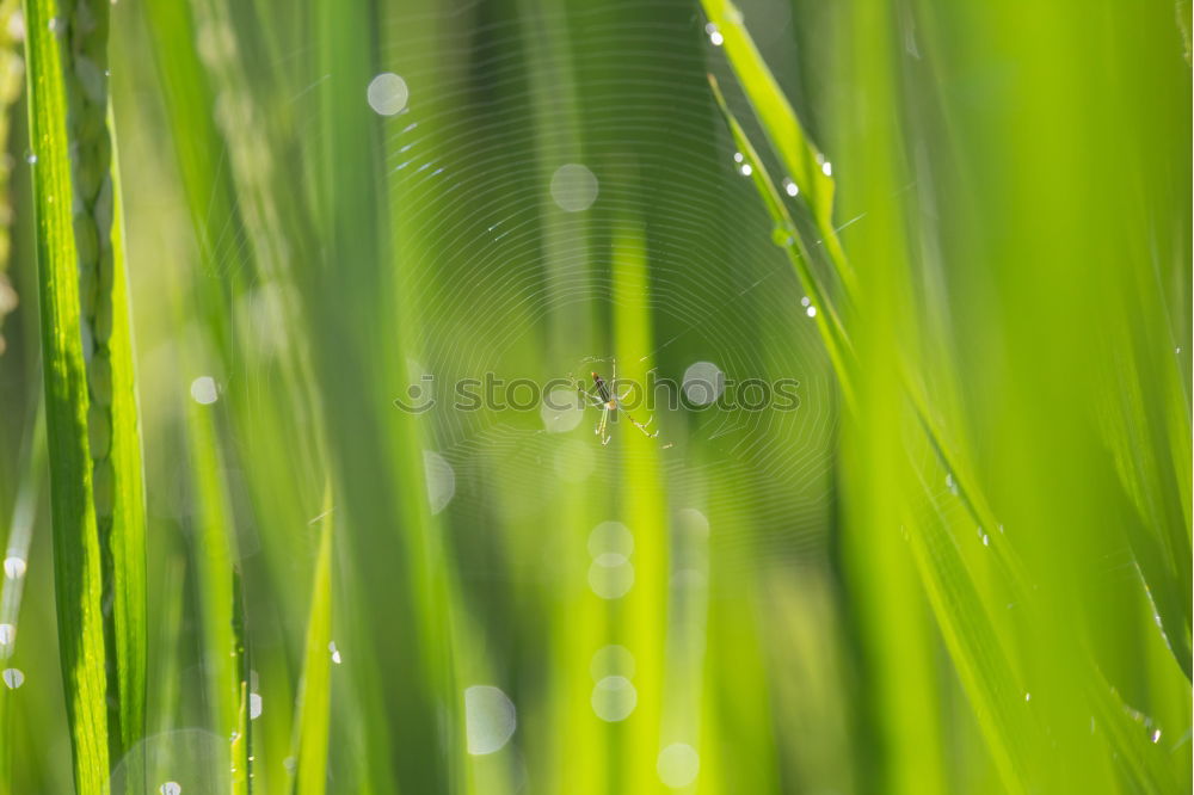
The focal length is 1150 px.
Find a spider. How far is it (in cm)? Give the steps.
Position in the image: (610, 402)
Edges: (589, 374), (648, 438)
Span in pixels = sqrt((648 - 589)^2 + (438 - 374)^2) = 87 px
True span: about 2.0 cm
Distance from the camera = focal length * true span / span in pixels = 1150 * 2.0 / 87 = 26.4 cm
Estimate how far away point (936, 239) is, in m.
0.200
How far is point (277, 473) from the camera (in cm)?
18.4
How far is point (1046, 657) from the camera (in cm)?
16.7
